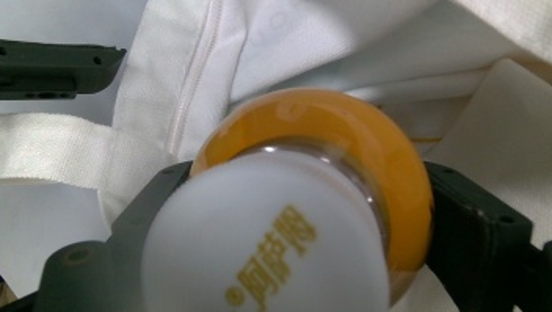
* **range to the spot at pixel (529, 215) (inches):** 4
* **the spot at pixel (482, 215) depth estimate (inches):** 3
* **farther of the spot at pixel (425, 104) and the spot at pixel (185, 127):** spot at pixel (425, 104)
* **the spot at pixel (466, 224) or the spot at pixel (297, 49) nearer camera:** spot at pixel (466, 224)
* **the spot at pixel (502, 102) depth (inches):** 5
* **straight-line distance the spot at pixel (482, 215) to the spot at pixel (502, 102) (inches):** 3
